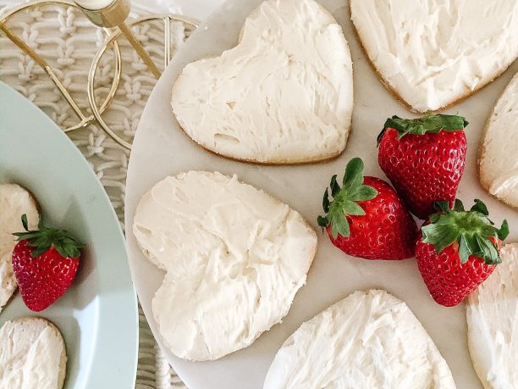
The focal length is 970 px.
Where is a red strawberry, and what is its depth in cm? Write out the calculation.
Pixel: (458, 251)
Edges: (436, 302), (480, 201)
Size in the image = sqrt((480 - 436)^2 + (302 - 201)^2) = 110 px
Actual size ≈ 4.7 cm
Distance from the camera = focal length * actual size / size in the image = 970 * 4.7 / 110 = 41.4 cm
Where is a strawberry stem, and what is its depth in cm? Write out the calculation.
Pixel: (465, 231)
Edges: (429, 220), (504, 239)
Size in the image = sqrt((504 - 429)^2 + (239 - 220)^2) = 77 px
Actual size ≈ 3.3 cm
Distance from the camera = focal length * actual size / size in the image = 970 * 3.3 / 77 = 41.6 cm
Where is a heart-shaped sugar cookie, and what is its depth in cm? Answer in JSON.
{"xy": [364, 386], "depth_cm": 42.8}
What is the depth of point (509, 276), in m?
0.434
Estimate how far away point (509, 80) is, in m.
0.454
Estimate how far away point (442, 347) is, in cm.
44.2
